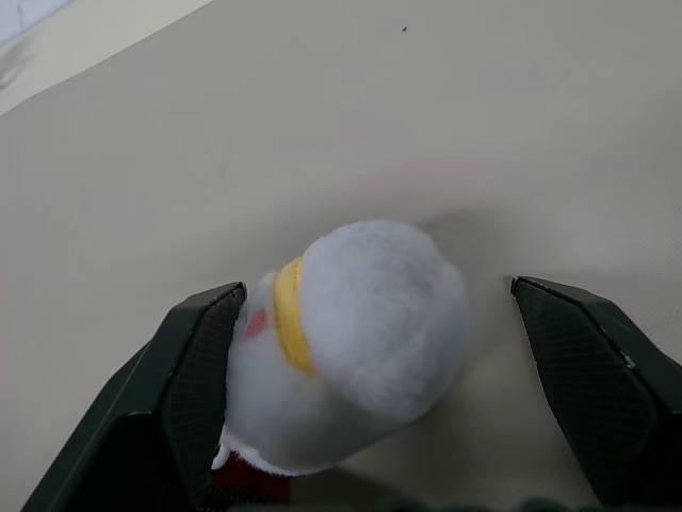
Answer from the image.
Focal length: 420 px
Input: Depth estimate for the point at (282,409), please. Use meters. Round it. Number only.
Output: 0.08
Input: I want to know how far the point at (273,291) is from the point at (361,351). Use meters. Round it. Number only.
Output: 0.02
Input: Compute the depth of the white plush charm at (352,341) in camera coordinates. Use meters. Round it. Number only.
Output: 0.07
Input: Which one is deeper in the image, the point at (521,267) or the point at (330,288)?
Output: point at (521,267)
